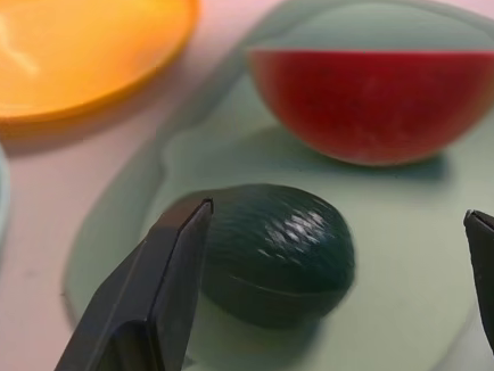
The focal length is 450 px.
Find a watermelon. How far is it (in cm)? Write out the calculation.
Pixel: (373, 108)
Edge pixels: (267, 106), (490, 108)
Apparent size = √((490 − 267)² + (108 − 106)²) = 223 px
Actual size ≈ 11.1 cm
Depth = focal length × actual size ÷ apparent size = 450 × 11.1 ÷ 223 = 22.4 cm
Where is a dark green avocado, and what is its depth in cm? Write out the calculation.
Pixel: (280, 254)
Edge pixels: (276, 186), (280, 327)
Apparent size = √((280 − 276)² + (327 − 186)²) = 141 px
Actual size ≈ 5.7 cm
Depth = focal length × actual size ÷ apparent size = 450 × 5.7 ÷ 141 = 18.2 cm
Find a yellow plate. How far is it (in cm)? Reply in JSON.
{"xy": [49, 32], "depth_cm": 33.5}
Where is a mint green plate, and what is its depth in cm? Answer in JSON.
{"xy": [404, 343], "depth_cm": 20.4}
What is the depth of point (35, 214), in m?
0.249
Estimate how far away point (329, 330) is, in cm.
20.9
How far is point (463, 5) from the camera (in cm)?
36.3
